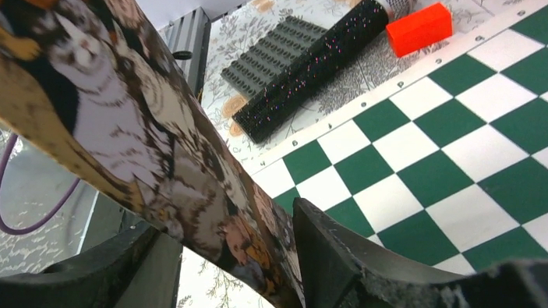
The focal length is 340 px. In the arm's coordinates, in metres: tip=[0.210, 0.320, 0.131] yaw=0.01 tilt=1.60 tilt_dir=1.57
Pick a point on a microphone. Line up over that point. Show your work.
Microphone: pixel (387, 3)
Spot straight below the gripper: (326, 296)
Gap right in the picture: about 0.121 m
Gap up in the picture: about 0.253 m
Picture right, in the arm's axes = (cos(yaw), sin(yaw)) = (cos(0.01), sin(0.01)) = (1.000, 0.010)
Picture up, in the arm's axes = (-sin(yaw), cos(yaw)) = (-0.010, 1.000)
Move = gap right * picture right + gap up * picture up = 0.121 * (1.000, 0.010) + 0.253 * (-0.010, 1.000) = (0.118, 0.254) m
New position = tip + move = (0.210, 0.320) + (0.118, 0.254) = (0.328, 0.574) m
Length of the move = sqrt(0.118^2 + 0.254^2) = 0.280 m
Lined up before the move (within 0.02 m)? 0.280 >= 0.02, so no
